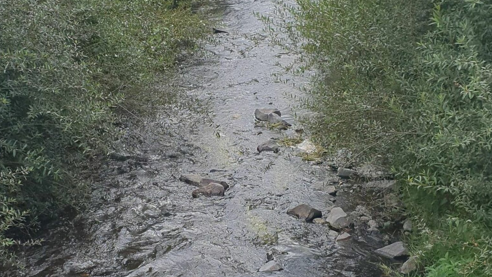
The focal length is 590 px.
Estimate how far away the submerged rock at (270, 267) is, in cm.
779.7
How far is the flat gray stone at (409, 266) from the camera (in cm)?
738.7
